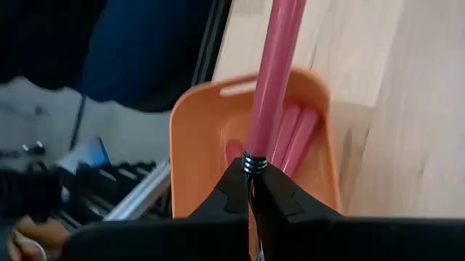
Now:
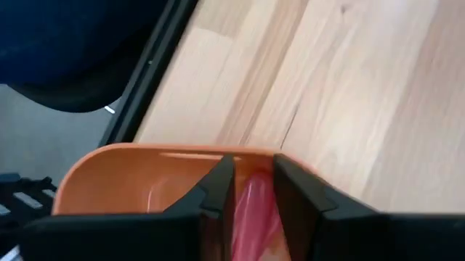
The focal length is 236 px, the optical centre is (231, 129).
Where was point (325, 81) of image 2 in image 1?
[338, 22]
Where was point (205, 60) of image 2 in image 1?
[248, 34]
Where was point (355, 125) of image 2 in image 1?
[368, 48]
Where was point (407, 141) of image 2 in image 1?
[415, 48]
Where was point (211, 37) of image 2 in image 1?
[249, 17]
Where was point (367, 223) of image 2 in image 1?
on the gripper
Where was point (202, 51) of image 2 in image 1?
[244, 29]
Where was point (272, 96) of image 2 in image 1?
[299, 45]
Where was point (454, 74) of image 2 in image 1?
out of view
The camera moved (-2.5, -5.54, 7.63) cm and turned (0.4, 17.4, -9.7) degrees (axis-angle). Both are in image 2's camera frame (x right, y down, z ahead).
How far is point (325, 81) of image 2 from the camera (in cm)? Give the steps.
Match in image 1: (338, 22)
Lens distortion: small
Corrected for the turn = (338, 22) rotated by (-0.4, -17.4, 9.7) degrees = (274, 46)
Disparity in x = 274 - 325 = -51 px
Pixels from centre = 274 - 231 = 43 px
Depth = (focal length · move right - pixels from centre · move ahead) / disparity = (236 · (-2.5) - 43 · 7.63) / (-51) = (-590 - 328.09) / (-51) = -918.09 / (-51) = 18.0 cm
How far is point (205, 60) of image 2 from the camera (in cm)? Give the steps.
Match in image 1: (248, 34)
Lens distortion: small
Corrected for the turn = (248, 34) rotated by (-0.4, -17.4, 9.7) degrees = (192, 33)
Disparity in y = 33 - 60 = -27 px
Pixels from centre = 33 - 129 = -96 px
Depth = (focal length · move down - pixels from centre · move ahead) / disparity = (236 · (-5.54) - (-96) · 7.63) / (-27) = (-1307.44 - (-732.48)) / (-27) = -574.96 / (-27) = 21.3 cm
